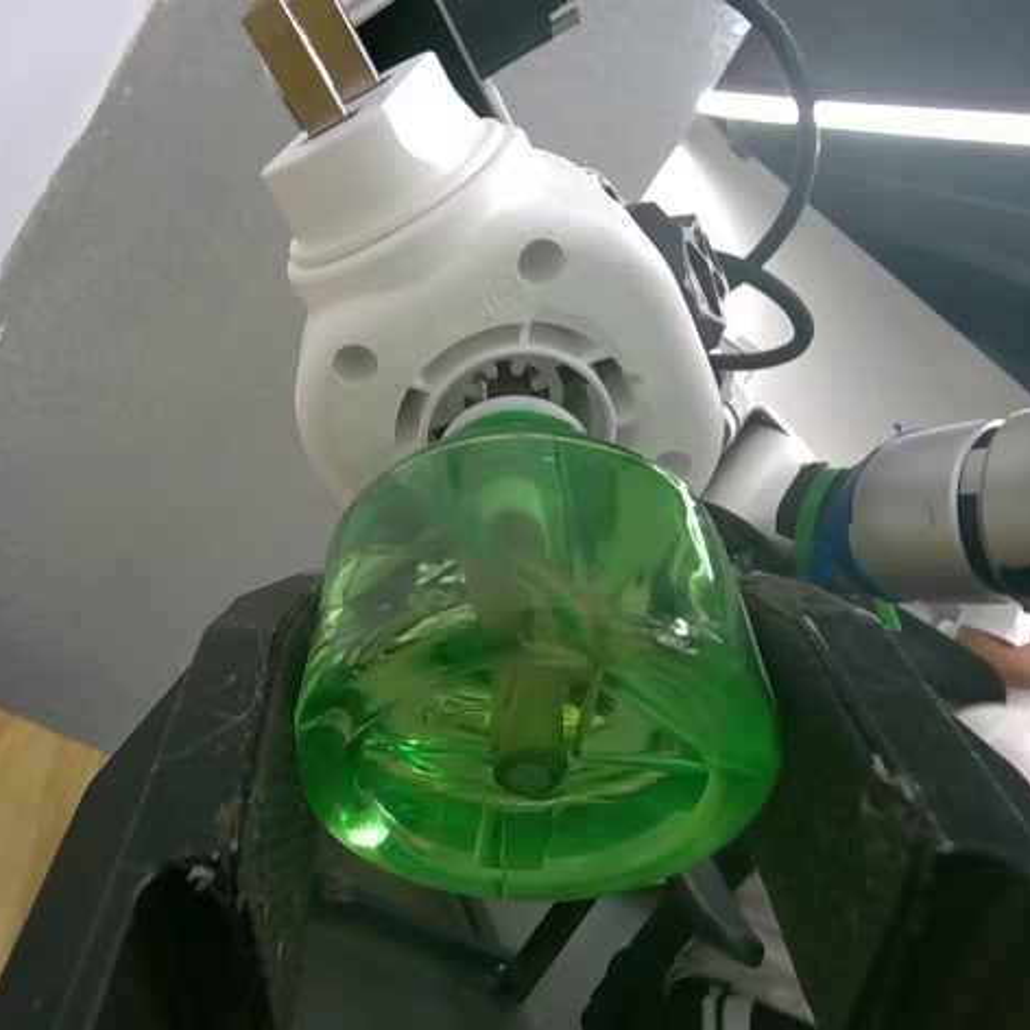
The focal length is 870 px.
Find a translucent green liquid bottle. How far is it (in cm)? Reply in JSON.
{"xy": [537, 699], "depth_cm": 7.3}
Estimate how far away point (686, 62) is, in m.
0.66
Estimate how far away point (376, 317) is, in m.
0.11
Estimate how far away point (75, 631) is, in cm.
62.8
